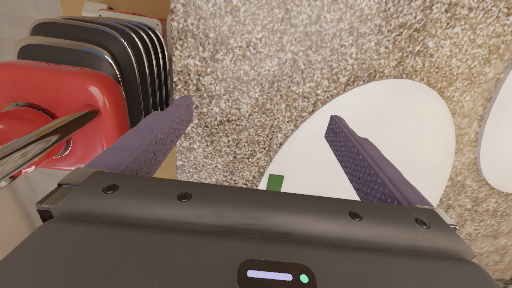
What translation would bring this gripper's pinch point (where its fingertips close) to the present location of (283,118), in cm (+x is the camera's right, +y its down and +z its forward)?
(7.3, -4.7, 40.6)

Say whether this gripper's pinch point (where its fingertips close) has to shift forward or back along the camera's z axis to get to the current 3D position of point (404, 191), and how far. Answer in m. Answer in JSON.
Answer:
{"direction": "back", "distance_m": 0.098}

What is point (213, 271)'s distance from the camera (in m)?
0.051

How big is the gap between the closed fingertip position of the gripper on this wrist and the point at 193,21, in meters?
0.406

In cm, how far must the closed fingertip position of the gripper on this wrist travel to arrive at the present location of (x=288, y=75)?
38.7

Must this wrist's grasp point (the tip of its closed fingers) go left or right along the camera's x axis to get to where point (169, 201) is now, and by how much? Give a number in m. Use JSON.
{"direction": "left", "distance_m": 0.033}

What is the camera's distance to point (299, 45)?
20.49 inches

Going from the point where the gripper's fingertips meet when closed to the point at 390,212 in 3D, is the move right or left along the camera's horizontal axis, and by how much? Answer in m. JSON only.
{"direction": "right", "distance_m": 0.044}

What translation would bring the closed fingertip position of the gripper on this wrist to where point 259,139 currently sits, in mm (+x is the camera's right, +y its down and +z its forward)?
(6, 12, 437)

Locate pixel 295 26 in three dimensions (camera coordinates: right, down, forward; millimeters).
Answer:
(91, -272, 500)

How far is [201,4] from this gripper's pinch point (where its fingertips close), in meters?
0.407

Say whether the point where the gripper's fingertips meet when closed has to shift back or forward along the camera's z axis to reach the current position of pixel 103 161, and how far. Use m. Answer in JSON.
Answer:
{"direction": "back", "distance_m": 0.108}

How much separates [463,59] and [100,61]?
102.6 cm

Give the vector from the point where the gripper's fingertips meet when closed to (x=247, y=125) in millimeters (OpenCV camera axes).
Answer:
(-29, -28, 414)

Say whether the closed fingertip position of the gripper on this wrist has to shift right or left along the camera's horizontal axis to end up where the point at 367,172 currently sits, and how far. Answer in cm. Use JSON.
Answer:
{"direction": "right", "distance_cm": 6.3}

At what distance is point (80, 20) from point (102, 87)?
39.5cm

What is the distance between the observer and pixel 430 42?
52.6 cm

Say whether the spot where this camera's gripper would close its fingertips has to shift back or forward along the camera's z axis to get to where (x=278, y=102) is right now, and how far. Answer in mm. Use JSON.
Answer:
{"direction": "forward", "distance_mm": 383}

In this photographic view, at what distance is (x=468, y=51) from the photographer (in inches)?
21.21

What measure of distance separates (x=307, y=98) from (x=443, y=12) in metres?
0.352
